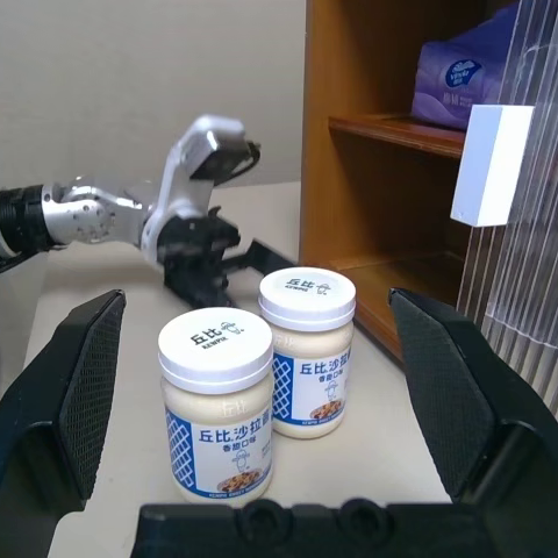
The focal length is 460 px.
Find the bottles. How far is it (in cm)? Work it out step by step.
Location: (307, 350)
Endpoints: (306, 267), (306, 438)
Apparent size = 438 - 267 = 171 px
Actual size: about 10.0 cm
Distance = focal length * actual size / apparent size = 460 * 10.0 / 171 = 26.9 cm
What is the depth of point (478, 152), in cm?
20.4
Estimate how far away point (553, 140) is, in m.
0.189
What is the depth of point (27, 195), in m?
0.387
